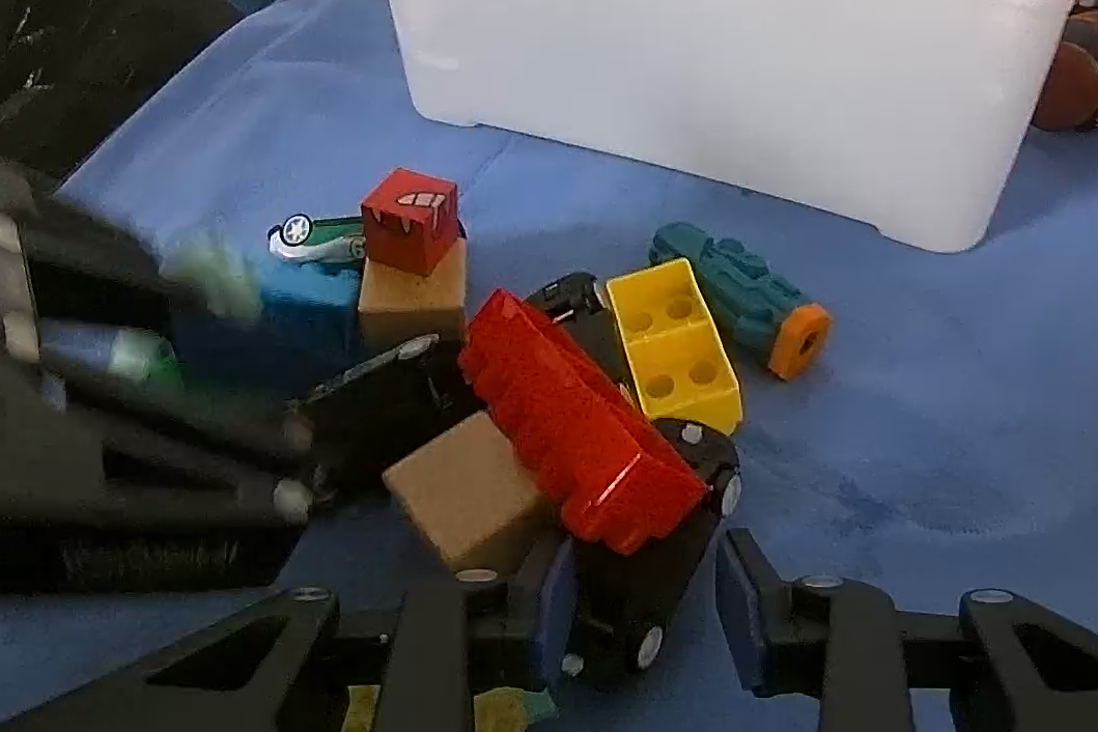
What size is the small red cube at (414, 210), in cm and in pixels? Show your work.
True span: about 2.8 cm
Endpoints: (398, 271), (424, 174)
Span in pixels = sqrt((424 - 398)^2 + (271 - 174)^2) = 100 px
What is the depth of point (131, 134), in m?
0.308
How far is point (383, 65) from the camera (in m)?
0.339
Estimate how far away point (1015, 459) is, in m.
0.203
